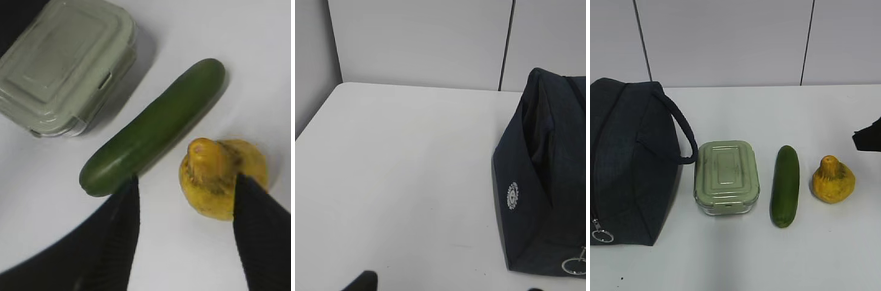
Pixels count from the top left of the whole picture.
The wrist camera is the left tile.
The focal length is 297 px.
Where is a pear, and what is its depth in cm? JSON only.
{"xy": [222, 176], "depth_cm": 21.2}
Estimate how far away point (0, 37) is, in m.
0.320
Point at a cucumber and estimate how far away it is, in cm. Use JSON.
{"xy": [154, 133], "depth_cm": 26.4}
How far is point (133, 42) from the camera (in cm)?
28.6
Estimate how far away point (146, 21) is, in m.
0.349
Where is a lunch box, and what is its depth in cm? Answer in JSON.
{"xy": [60, 67], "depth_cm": 27.1}
